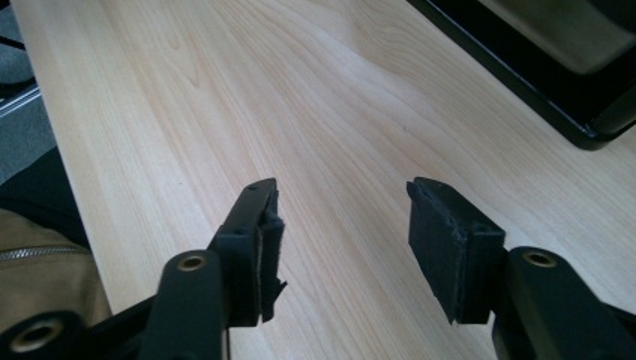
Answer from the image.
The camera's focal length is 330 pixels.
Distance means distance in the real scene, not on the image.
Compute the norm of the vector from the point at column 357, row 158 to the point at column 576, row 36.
About 16.8 centimeters
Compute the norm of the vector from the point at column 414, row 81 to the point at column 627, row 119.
About 12.4 centimeters
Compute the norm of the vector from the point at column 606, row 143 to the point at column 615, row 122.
About 1.3 centimeters
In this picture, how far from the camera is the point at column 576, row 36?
About 21.8 centimeters
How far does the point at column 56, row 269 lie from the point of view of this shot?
About 27.3 centimeters
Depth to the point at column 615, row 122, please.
About 19.0 centimeters
